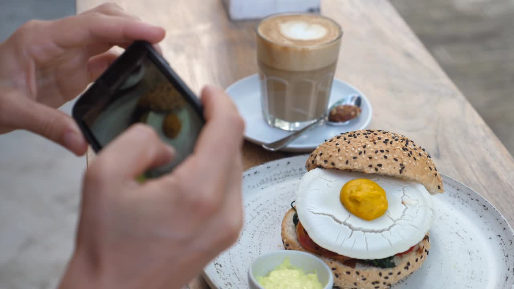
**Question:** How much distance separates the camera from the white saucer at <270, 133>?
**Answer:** The white saucer at <270, 133> sits about 29.2 in away.

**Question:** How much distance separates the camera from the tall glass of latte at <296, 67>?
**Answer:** The tall glass of latte at <296, 67> sits about 28.3 in away.

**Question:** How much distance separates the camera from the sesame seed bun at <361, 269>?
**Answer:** The sesame seed bun at <361, 269> sits about 22.7 in away.

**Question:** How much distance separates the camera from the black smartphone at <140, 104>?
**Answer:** The black smartphone at <140, 104> sits about 19.5 in away.

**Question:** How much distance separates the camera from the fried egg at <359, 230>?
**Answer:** The fried egg at <359, 230> sits about 22.7 in away.

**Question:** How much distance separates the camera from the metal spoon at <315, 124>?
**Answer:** The metal spoon at <315, 124> sits about 29.3 in away.

